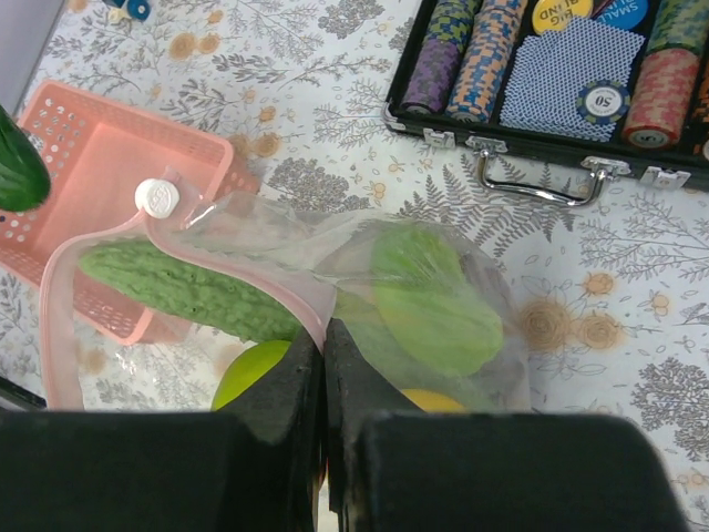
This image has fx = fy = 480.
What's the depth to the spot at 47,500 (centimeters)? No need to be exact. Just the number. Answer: 3
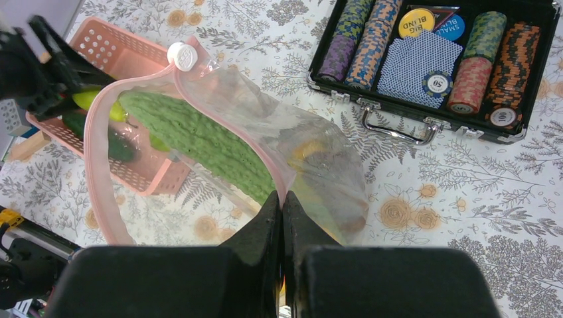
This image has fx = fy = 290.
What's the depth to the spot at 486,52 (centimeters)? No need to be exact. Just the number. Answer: 38
